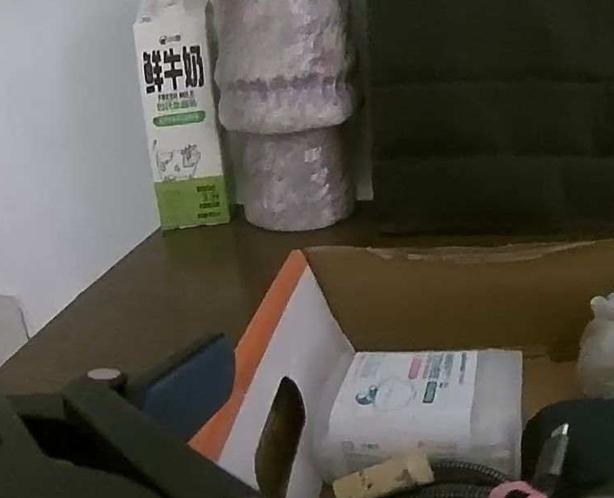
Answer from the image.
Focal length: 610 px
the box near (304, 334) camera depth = 29.0 centimetres.
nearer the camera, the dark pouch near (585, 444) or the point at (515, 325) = The dark pouch near (585, 444).
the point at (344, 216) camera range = 57.1 centimetres.
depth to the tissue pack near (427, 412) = 22.8 centimetres.
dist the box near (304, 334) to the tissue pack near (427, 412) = 8.1 centimetres.
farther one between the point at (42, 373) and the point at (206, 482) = The point at (42, 373).
